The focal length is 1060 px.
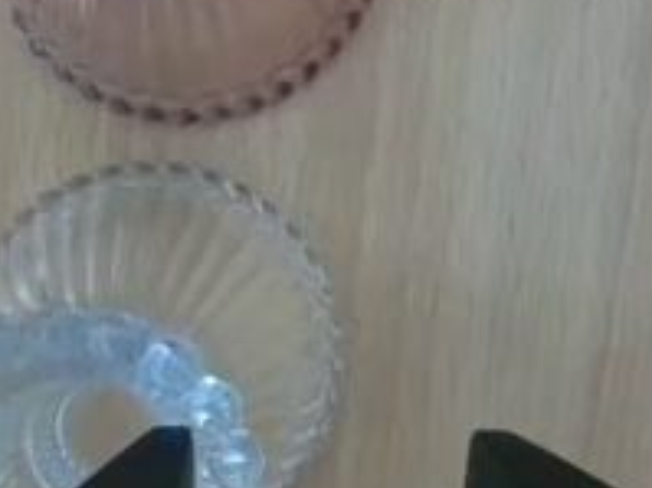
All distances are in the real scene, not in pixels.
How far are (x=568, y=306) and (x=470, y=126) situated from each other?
38 millimetres

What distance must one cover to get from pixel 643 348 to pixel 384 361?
0.156ft

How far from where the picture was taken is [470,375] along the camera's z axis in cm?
19.8

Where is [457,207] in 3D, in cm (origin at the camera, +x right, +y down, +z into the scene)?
(2.3, -0.6, 19.6)

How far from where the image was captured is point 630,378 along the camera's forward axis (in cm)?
19.9

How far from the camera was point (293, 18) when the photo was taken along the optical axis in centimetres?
17.7

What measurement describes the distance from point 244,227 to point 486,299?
0.046 m

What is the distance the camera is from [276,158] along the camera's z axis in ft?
0.634

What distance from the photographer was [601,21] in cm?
19.6

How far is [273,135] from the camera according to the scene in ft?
0.634

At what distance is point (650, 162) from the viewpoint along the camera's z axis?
198 millimetres

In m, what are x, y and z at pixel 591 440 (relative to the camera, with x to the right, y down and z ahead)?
(0.049, 0.037, 0.200)

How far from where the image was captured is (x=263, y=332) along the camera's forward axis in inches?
7.49

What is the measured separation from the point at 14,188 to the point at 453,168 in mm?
99

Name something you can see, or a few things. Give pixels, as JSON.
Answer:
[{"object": "clear holder", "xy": [132, 329]}]
